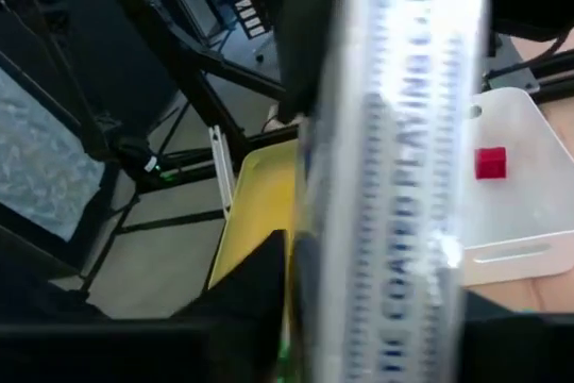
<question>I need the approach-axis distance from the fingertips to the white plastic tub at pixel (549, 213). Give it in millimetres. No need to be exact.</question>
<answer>Looks like 225 mm.</answer>
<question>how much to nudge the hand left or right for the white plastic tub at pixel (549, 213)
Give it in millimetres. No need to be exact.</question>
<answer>Around 252 mm to the right.</answer>
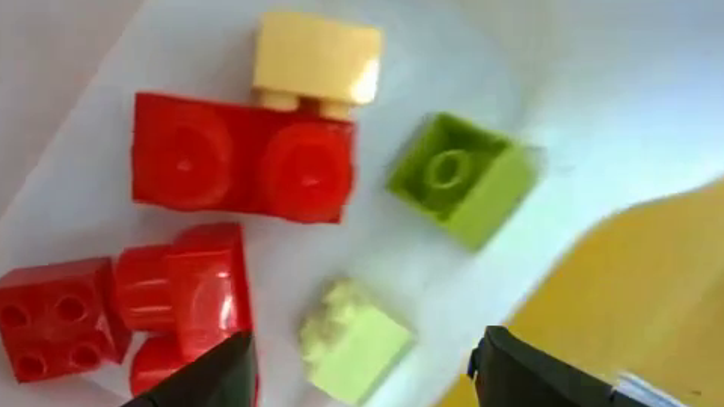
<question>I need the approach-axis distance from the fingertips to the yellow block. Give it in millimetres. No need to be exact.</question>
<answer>Looks like 38 mm.</answer>
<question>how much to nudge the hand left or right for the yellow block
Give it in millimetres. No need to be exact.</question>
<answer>Around 11 mm to the left.</answer>
